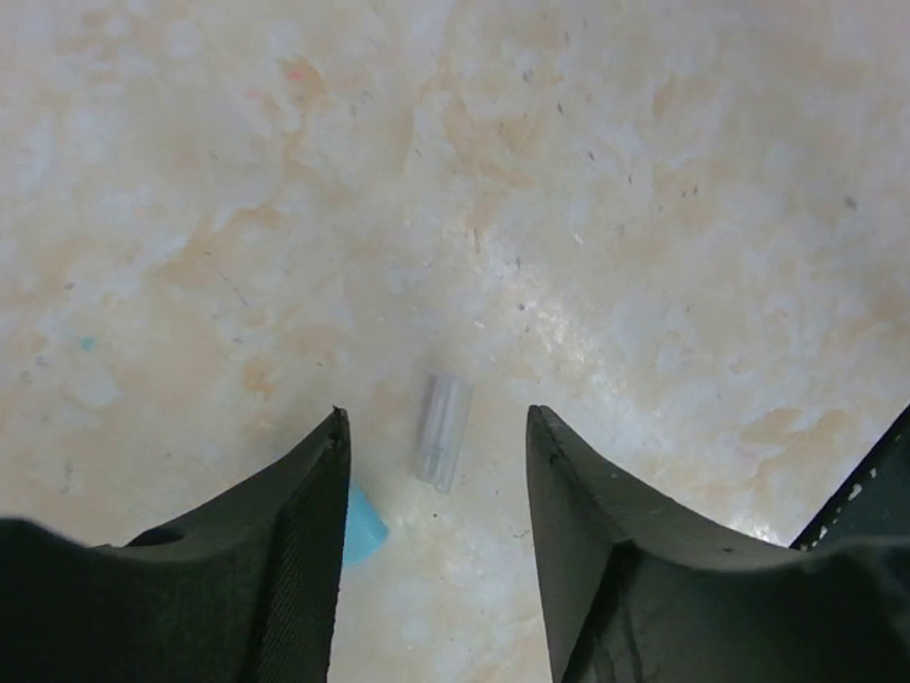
**The light blue highlighter, left or right of the fingertips, and how much?**
Left: 2.8 cm.

**Given the gripper's current pointing direction, how far ahead of the fingertips is the light blue highlighter?**
Approx. 0.8 cm.

